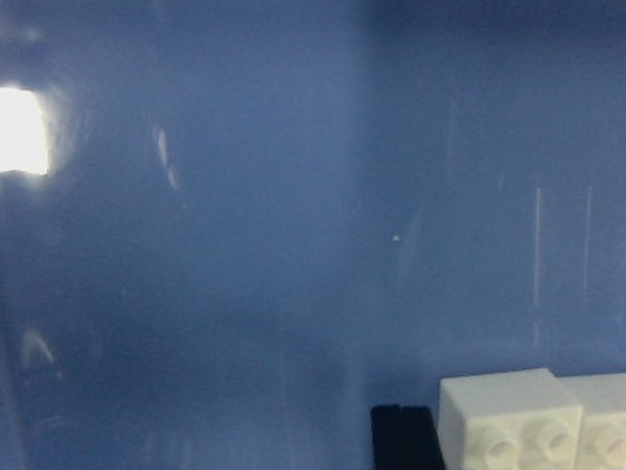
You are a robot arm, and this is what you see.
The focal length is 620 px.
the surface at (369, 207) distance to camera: 5.9 inches
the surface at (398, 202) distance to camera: 6.0 inches
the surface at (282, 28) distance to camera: 5.3 inches
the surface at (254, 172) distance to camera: 5.7 inches
